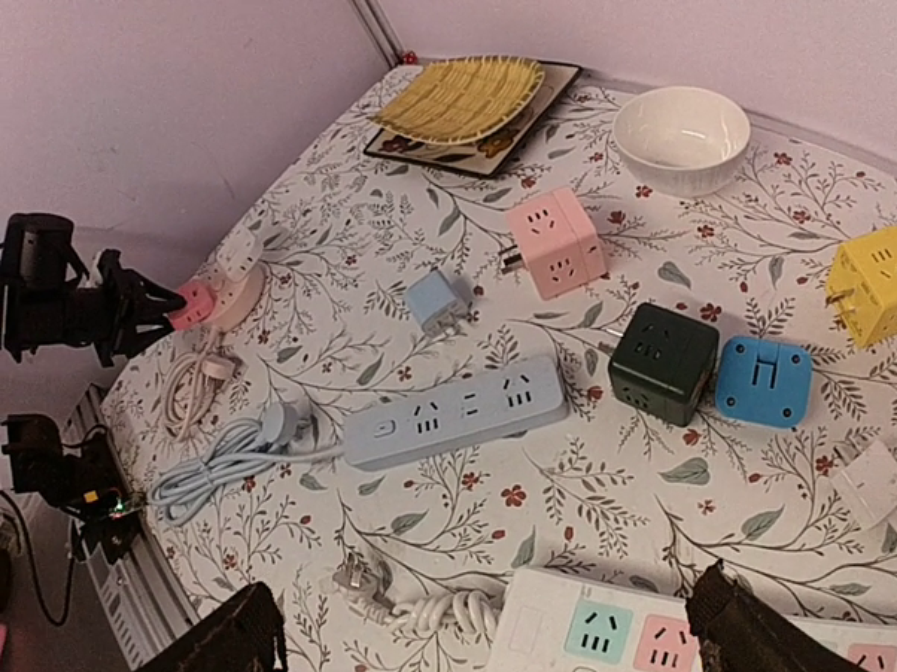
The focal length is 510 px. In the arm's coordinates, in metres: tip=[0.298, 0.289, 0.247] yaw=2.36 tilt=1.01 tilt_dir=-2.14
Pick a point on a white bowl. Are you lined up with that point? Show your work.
White bowl: pixel (680, 137)
Going straight down, the gripper lands at: (604, 616)
Offset right in the picture ≈ 0.127 m
Offset up in the picture ≈ 0.376 m
Picture right, in the arm's axes = (cos(yaw), sin(yaw)) = (cos(2.36), sin(2.36)) = (-0.710, 0.704)
Picture up, in the arm's axes = (-sin(yaw), cos(yaw)) = (-0.704, -0.710)
Move = offset right × picture right + offset up × picture up = 0.127 × (-0.710, 0.704) + 0.376 × (-0.704, -0.710) = (-0.355, -0.178) m
New position = tip + move = (0.298, 0.289) + (-0.355, -0.178) = (-0.057, 0.111) m
Length of the move = √((-0.355)² + (-0.178)²) = 0.397 m
Lined up (within 0.02 m)? 0.397 ≥ 0.02, so no
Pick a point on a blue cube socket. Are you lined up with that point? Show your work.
Blue cube socket: pixel (763, 388)
Going straight down, the gripper lands at: (604, 616)
Offset right in the picture ≈ 0.121 m
Offset up in the picture ≈ 0.127 m
Picture right, in the arm's axes = (cos(yaw), sin(yaw)) = (cos(2.36), sin(2.36)) = (-0.710, 0.704)
Picture up, in the arm's axes = (-sin(yaw), cos(yaw)) = (-0.704, -0.710)
Move = offset right × picture right + offset up × picture up = 0.121 × (-0.710, 0.704) + 0.127 × (-0.704, -0.710) = (-0.175, -0.005) m
New position = tip + move = (0.298, 0.289) + (-0.175, -0.005) = (0.123, 0.284) m
Length of the move = √((-0.175)² + (-0.005)²) = 0.175 m
Lined up (within 0.02 m)? 0.175 ≥ 0.02, so no
